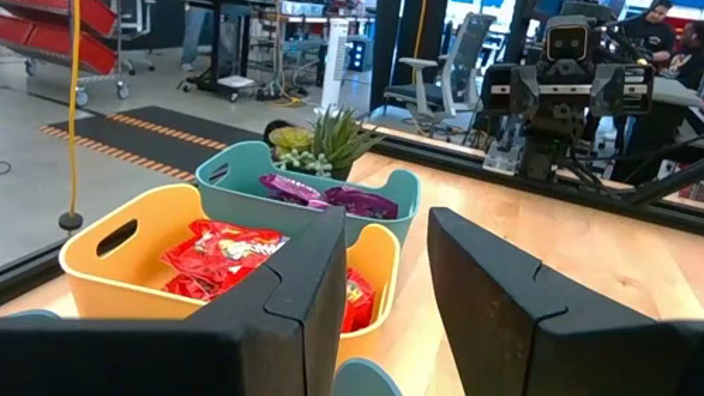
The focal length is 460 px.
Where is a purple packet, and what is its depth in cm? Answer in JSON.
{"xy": [367, 205], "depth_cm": 44.7}
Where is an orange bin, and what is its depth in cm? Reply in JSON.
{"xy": [106, 288], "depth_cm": 24.5}
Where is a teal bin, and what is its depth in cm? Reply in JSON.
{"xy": [247, 214], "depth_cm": 38.5}
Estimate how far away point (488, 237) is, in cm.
8.4
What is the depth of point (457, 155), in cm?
76.4
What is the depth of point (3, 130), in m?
2.648
